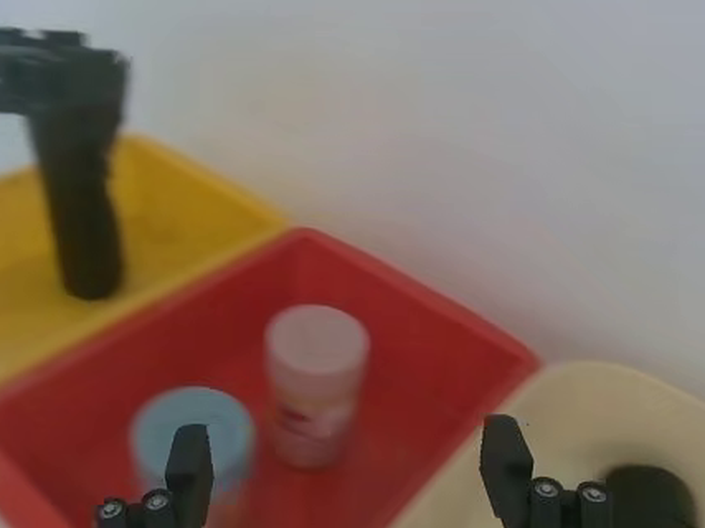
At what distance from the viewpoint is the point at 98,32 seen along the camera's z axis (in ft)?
1.713

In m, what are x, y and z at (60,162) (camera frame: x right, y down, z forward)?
(-0.162, -0.056, 0.354)

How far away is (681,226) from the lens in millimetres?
334

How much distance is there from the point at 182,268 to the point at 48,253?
96 millimetres

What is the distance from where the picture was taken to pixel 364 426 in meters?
0.368

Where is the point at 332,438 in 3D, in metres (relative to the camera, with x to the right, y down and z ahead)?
(-0.010, 0.089, 0.329)

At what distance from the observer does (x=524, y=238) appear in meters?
0.389

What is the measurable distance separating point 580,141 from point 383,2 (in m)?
0.135

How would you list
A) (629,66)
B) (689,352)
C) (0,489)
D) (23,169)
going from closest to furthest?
(0,489), (629,66), (689,352), (23,169)

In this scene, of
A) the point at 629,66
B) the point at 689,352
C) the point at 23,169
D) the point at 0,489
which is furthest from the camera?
the point at 23,169

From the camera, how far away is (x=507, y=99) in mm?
359

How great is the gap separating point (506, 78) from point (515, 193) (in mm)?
65

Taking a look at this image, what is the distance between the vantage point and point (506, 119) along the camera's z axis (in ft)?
1.195

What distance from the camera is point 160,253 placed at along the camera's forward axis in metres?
0.470

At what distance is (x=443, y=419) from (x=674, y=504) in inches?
4.85

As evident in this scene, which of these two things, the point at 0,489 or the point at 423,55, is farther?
the point at 423,55

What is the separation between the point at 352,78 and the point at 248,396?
0.206m

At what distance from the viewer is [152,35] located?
493 millimetres

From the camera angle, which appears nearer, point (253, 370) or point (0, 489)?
point (0, 489)

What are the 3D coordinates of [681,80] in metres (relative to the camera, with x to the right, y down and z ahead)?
(0.150, -0.084, 0.307)

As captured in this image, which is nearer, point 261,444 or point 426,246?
point 261,444

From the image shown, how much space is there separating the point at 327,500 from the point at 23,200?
11.25 inches

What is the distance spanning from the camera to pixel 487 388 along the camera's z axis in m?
0.357
